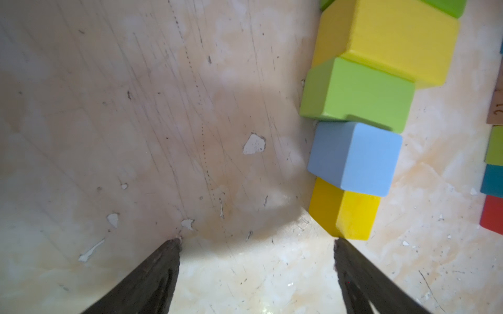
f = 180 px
In which direction and by how much should the end effector translate sideways to align with the yellow cube near <399, 36>?
right by 64 millimetres

The green brick near <350, 92> sideways from the fingers: how far?
right by 44 millimetres

I'm the arm. In my wrist camera, how far is the green brick near <350, 92> above or below where I'm pointing?
up by 74 millimetres

How far does the hand need to go straight ahead to be even with the green brick near <350, 92>?
20 millimetres

What distance separates the yellow cube near <399, 36> from the camera?
77 millimetres

Does the hand have to go higher or lower in its camera image to point at the yellow cube near <399, 36>?
up

